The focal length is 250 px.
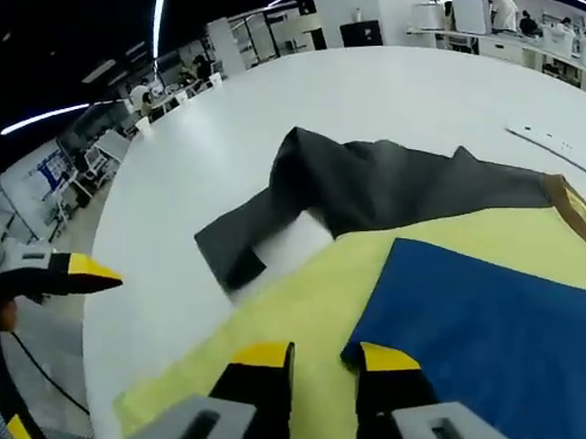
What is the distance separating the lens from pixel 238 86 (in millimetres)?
903

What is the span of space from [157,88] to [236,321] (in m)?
6.243

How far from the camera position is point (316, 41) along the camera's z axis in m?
2.636

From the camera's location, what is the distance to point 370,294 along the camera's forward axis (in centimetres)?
13.5

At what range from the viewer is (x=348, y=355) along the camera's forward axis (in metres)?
0.112

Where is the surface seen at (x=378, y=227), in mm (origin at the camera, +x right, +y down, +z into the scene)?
(60, 5, 166)

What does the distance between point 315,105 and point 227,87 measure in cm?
79.6

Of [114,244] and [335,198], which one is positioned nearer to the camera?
[335,198]

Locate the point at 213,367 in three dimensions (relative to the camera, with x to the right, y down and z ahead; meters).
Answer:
(-0.054, 0.093, 0.132)

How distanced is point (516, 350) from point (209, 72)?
15.956 feet

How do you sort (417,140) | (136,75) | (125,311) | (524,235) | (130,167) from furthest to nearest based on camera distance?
1. (136,75)
2. (130,167)
3. (417,140)
4. (125,311)
5. (524,235)

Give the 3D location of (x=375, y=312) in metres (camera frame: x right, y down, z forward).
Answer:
(0.044, 0.051, 0.124)

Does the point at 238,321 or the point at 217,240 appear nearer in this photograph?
the point at 238,321

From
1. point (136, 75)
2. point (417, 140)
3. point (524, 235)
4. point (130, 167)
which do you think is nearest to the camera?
point (524, 235)

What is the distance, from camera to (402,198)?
0.173 m

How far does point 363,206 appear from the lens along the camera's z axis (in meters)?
0.175

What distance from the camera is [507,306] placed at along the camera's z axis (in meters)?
0.092

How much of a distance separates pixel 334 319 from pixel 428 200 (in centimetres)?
11.1

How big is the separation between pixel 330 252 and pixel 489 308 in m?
0.108

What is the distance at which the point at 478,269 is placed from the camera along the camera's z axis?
0.116 metres

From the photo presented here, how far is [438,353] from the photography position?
0.095m

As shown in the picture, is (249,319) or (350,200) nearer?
(249,319)

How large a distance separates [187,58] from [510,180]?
6631mm
